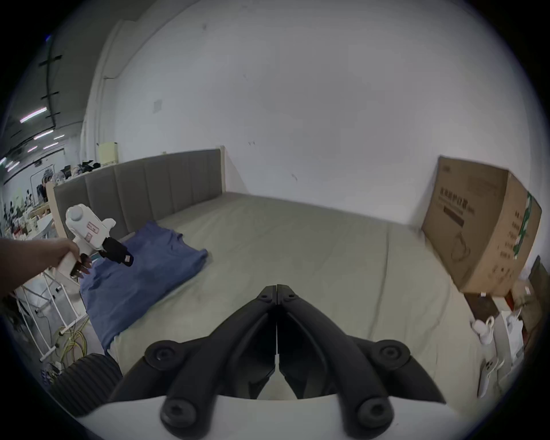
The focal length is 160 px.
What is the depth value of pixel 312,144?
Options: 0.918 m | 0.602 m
0.918 m
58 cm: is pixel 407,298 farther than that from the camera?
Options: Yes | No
No
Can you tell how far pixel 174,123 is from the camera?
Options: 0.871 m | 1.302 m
1.302 m
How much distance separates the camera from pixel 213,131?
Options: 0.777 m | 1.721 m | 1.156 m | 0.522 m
1.156 m
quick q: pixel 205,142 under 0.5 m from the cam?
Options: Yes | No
No
